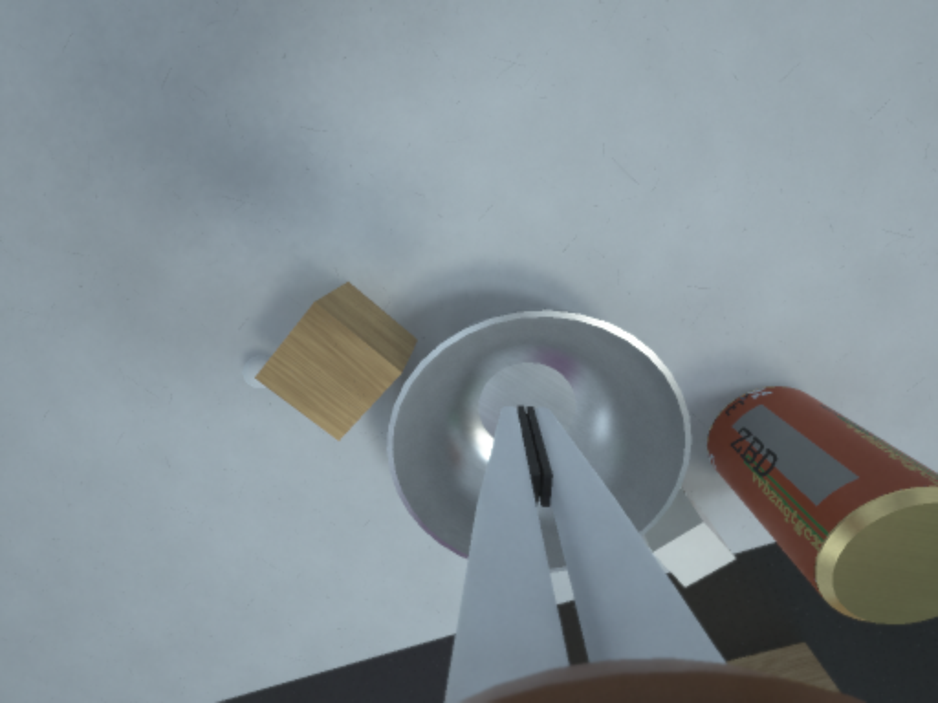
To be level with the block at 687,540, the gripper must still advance 0.102 metres.
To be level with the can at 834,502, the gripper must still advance 0.039 metres.
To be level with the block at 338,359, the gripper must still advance 0.085 metres.
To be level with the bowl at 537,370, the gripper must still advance 0.135 metres.
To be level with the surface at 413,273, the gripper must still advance 0.139 metres.
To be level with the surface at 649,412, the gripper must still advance 0.104 metres.
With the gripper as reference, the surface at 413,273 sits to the left.
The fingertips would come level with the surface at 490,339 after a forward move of 0.121 metres.
